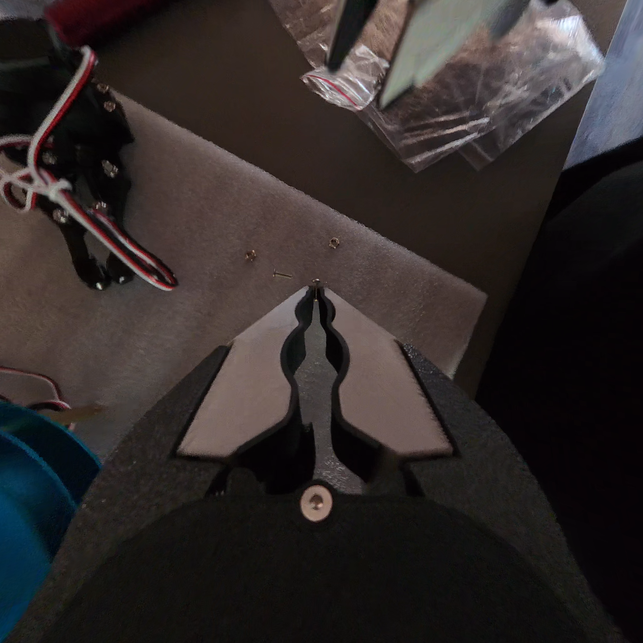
Question: i need the depth for the point at column 14, row 259
[A] 14.5cm [B] 7.7cm
Answer: [A] 14.5cm

Question: How far off is the point at column 424, row 551 from whoever took this picture?
[A] 1.2cm [B] 0.6cm [C] 2.4cm [D] 4.6cm
Answer: [D] 4.6cm

Question: For this image, determine the depth of the point at column 228, row 303.
[A] 10.4cm [B] 15.2cm [C] 22.4cm
Answer: [B] 15.2cm

Question: how far apart the point at column 14, row 259 and the point at column 384, row 112
[A] 8.0cm [B] 22.1cm [C] 15.8cm [D] 11.3cm
Answer: [B] 22.1cm

Question: i need the depth for the point at column 384, row 112
[A] 17.6cm [B] 7.6cm [C] 5.0cm [D] 11.6cm
Answer: [A] 17.6cm

Question: The point at column 260, row 60 — depth?
[A] 17.4cm [B] 96.6cm [C] 54.6cm [D] 30.8cm
Answer: [A] 17.4cm

Question: Any idea how far the point at column 424, row 551 is from the point at column 404, row 243?
[A] 8.4cm [B] 4.7cm [C] 2.6cm [D] 15.0cm
Answer: [D] 15.0cm

Question: what depth is the point at column 404, row 243 at
[A] 16.8cm [B] 28.6cm
Answer: [A] 16.8cm

